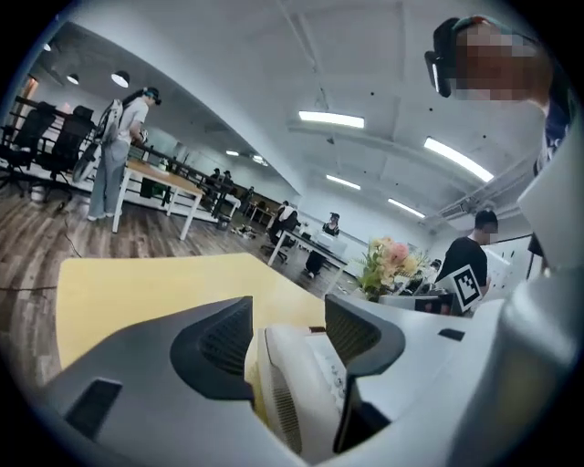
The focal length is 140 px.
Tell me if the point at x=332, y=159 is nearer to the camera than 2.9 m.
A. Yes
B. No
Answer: B
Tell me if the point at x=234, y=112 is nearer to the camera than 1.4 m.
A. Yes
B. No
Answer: B
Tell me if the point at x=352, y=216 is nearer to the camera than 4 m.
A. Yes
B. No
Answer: B
